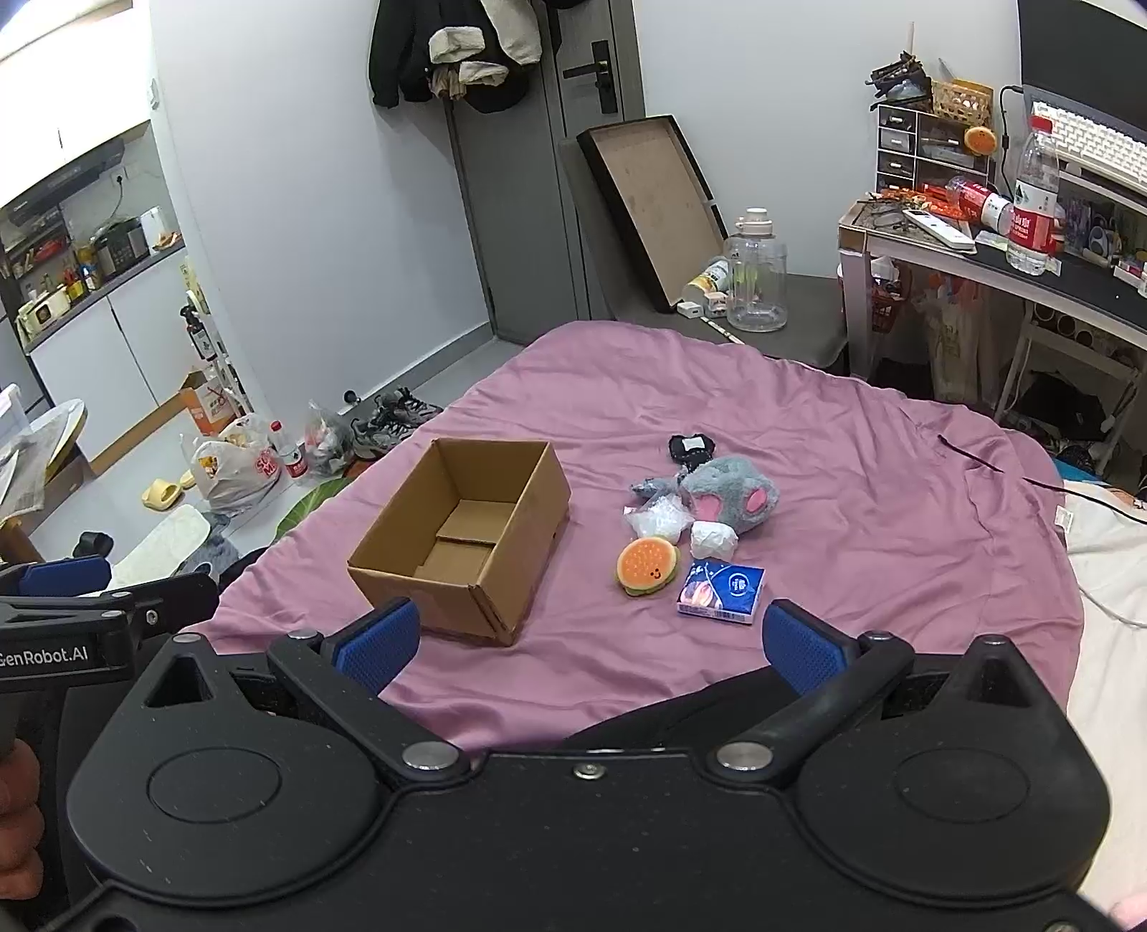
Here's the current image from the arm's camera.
I'm curious how wide the round orange-and-green plush at (646, 564) is.
Approx. 61 millimeters
Of the two, the cardboard box at (464, 538) and the round orange-and-green plush at (646, 564), which one is farther back?
The cardboard box
What's the depth to the grey plush toy at (726, 490)?
Approx. 498 millimeters
What's the distance from my viewpoint to the pink bedspread at (886, 529)?
Approx. 502 millimeters
